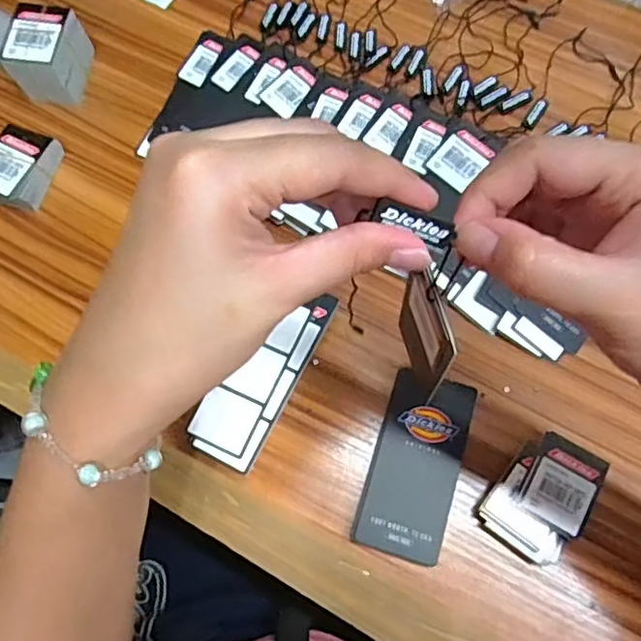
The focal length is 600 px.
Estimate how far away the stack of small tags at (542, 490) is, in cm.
35.6
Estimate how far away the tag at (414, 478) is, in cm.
36.4
